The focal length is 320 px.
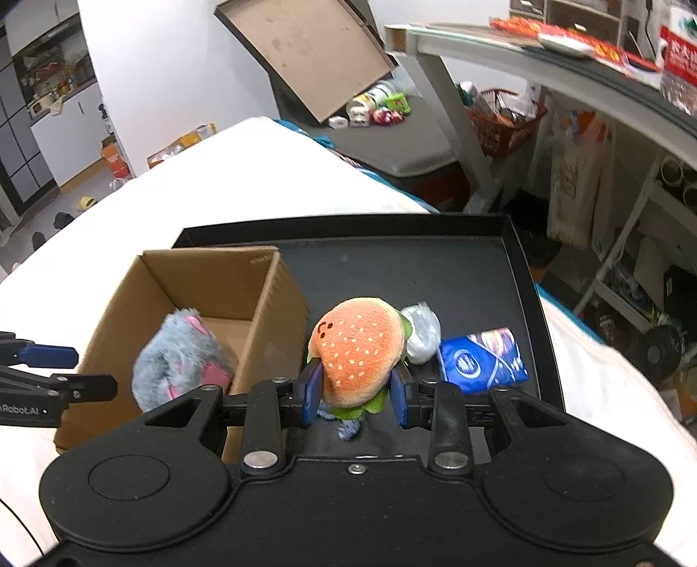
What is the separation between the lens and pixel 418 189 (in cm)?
55.8

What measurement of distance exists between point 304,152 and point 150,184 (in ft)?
1.170

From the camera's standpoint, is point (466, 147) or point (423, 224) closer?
point (423, 224)

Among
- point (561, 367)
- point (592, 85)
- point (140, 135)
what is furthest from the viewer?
point (140, 135)

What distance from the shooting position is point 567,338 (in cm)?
26.7

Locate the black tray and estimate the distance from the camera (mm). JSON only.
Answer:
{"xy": [435, 271], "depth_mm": 342}

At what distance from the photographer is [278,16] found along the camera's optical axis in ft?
1.922

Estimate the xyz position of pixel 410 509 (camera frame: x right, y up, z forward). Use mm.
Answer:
(9, -37, 44)

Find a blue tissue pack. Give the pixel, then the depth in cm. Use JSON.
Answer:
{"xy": [481, 359], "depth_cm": 24.9}

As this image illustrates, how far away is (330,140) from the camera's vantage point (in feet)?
2.118

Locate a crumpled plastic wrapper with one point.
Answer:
(420, 333)

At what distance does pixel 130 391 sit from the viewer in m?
0.236

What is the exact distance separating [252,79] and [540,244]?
1567 mm

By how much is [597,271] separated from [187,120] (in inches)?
68.45

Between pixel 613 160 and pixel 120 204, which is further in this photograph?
pixel 120 204

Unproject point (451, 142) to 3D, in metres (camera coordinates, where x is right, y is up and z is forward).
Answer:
(0.168, 0.259, 0.521)

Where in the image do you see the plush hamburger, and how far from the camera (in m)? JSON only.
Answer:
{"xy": [357, 344], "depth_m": 0.133}

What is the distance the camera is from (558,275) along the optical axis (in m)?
0.797

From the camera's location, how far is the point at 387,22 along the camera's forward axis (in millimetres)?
757

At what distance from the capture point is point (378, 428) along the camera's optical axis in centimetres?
24.4

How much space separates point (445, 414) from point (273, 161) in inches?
22.16
